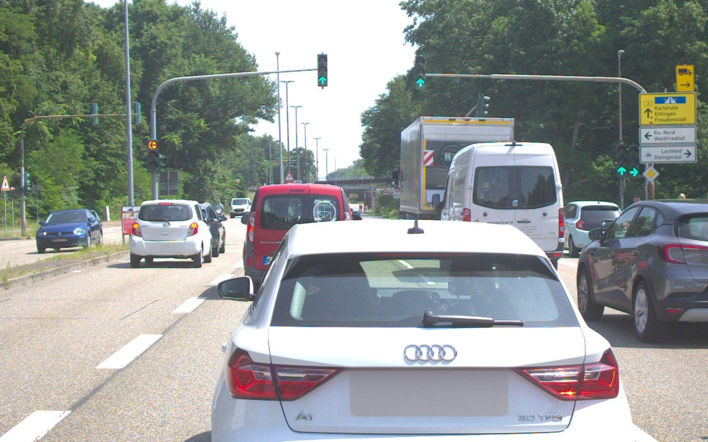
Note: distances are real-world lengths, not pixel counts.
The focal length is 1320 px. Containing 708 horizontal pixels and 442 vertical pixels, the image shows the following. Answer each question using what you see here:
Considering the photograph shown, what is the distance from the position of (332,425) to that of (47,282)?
775 inches

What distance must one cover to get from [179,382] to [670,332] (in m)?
5.53

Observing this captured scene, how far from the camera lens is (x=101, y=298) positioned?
20203 mm

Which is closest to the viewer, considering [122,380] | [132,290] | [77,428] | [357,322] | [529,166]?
[357,322]

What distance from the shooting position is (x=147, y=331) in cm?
1517

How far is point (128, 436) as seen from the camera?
27.8 ft

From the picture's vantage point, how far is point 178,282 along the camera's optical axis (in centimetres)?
2401

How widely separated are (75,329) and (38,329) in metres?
0.42

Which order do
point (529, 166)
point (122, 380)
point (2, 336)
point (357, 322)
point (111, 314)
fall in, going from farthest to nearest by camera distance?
point (529, 166) → point (111, 314) → point (2, 336) → point (122, 380) → point (357, 322)

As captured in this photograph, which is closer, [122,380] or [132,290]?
[122,380]

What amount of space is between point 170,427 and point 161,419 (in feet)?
1.15

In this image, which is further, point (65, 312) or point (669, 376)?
point (65, 312)

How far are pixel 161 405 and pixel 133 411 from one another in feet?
1.24

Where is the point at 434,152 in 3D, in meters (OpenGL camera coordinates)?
(2.18, 1.85, -35.87)

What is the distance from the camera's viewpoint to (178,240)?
29369mm

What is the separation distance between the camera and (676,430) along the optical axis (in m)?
8.83

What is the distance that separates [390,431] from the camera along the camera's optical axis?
4855mm

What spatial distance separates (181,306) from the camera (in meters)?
18.7

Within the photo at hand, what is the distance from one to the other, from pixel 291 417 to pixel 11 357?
8.37 m

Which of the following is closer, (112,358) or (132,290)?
(112,358)

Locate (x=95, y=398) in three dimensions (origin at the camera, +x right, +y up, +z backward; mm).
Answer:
(-1970, -1345, -10065)

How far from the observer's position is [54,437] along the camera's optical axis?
847 cm

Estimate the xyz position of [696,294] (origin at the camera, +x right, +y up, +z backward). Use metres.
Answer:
(3.49, -0.74, -13.53)
